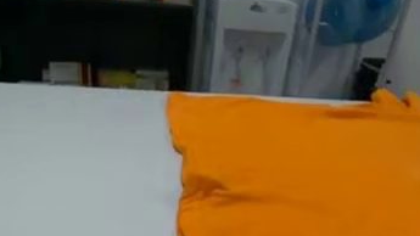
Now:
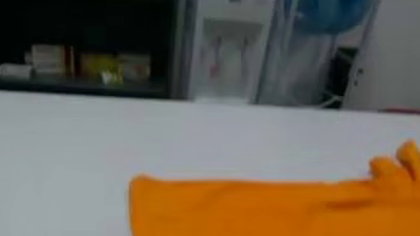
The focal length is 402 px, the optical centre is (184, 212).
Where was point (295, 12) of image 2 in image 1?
[318, 21]
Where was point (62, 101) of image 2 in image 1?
[75, 93]
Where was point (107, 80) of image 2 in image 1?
hidden
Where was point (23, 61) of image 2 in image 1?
[41, 78]
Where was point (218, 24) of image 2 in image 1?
[239, 34]
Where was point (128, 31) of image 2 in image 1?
[146, 46]
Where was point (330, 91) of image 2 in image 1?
hidden
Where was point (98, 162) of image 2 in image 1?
[114, 150]
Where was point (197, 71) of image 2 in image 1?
[218, 83]
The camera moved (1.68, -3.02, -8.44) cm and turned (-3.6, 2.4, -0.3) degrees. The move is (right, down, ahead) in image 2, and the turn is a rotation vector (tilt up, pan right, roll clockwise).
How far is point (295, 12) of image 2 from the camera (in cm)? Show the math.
Match in image 1: (318, 21)
Lens distortion: small
Corrected for the turn = (318, 21) rotated by (3.6, -2.4, 0.3) degrees = (305, -7)
Shift in y = -7 - 12 = -19 px
Pixels from centre = -7 - 212 = -219 px
Depth = (focal length * move down - pixels from centre * move ahead) / shift = (402 * (-3.02) - (-219) * (-8.44)) / (-19) = (-1214.04 - 1848.36) / (-19) = -3062.4 / (-19) = 161.2 cm
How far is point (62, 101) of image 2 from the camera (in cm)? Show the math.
Match in image 1: (75, 93)
Lens distortion: small
Corrected for the turn = (75, 93) rotated by (3.6, -2.4, 0.3) degrees = (55, 63)
Shift in y = 63 - 101 = -38 px
Pixels from centre = 63 - 212 = -149 px
Depth = (focal length * move down - pixels from centre * move ahead) / shift = (402 * (-3.02) - (-149) * (-8.44)) / (-38) = (-1214.04 - 1257.56) / (-38) = -2471.6 / (-38) = 65.0 cm
